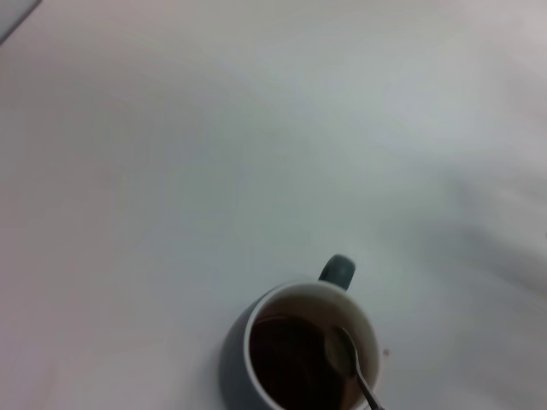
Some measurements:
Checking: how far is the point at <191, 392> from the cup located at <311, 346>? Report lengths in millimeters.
around 86 mm

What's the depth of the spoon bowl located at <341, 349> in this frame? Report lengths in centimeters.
around 35.9 cm

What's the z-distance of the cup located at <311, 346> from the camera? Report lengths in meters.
around 0.362 m

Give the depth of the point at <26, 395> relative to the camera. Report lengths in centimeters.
around 32.6 cm

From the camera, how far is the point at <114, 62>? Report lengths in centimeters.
around 46.0 cm

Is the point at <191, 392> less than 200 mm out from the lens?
no

